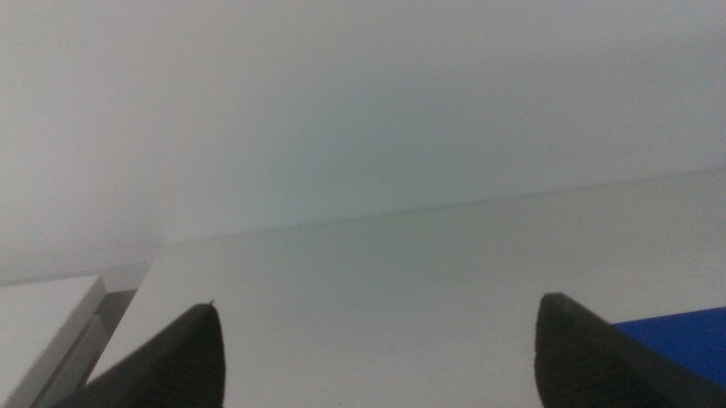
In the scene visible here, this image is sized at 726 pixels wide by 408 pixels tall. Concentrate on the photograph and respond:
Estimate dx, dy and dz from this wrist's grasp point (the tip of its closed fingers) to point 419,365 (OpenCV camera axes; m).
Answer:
(0.035, 0.095, 0.280)

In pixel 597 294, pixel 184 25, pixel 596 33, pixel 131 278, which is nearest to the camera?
pixel 597 294

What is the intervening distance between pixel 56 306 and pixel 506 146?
53.7cm

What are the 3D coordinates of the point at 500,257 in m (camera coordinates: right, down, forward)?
(0.137, 0.053, 0.531)

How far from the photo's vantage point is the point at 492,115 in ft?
2.04

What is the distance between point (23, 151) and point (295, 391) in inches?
17.70

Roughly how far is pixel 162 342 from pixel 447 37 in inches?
21.45

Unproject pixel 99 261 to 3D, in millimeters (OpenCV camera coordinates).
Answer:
(-345, 70, 661)

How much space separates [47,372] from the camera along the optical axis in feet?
1.50

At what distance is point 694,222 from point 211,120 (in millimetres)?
544

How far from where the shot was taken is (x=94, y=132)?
0.59 meters

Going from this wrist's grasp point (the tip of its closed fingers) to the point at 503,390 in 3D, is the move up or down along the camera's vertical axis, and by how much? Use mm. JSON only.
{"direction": "down", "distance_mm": 102}

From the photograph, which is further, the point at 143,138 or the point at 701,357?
the point at 143,138

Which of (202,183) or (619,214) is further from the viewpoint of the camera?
(202,183)

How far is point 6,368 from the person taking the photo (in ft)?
1.46

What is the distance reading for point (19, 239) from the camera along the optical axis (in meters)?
0.64

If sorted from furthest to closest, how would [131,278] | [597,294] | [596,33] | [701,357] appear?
[131,278], [596,33], [597,294], [701,357]

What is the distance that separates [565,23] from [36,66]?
1.922 ft

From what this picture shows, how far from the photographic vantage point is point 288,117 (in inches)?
23.71

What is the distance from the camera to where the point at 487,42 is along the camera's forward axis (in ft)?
1.92

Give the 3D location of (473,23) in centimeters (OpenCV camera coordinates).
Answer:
(11.7, -20.5, 57.5)

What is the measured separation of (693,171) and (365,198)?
0.43 meters

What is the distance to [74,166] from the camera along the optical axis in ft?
1.99

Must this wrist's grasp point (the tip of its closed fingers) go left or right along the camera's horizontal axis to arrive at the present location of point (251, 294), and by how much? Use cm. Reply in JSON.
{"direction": "left", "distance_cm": 12.3}

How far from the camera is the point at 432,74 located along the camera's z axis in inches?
23.42

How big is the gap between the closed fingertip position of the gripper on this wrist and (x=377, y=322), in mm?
345

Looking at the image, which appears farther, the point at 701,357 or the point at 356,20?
the point at 356,20
